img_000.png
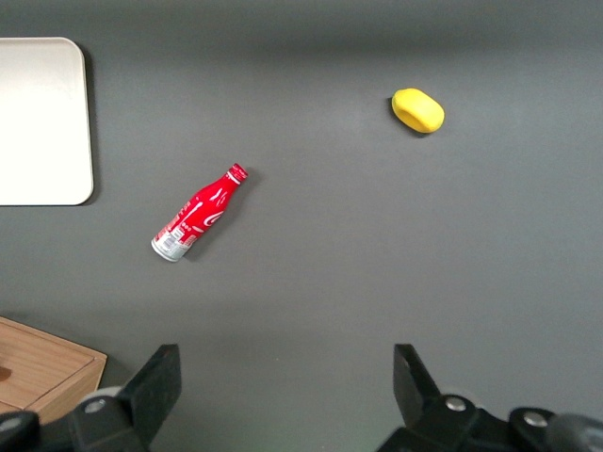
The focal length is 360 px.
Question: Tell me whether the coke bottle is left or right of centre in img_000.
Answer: left

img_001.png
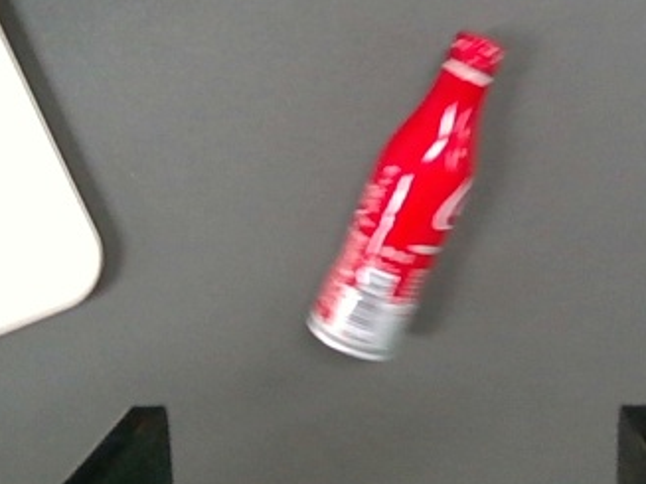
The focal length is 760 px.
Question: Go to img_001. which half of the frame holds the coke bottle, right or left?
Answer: right

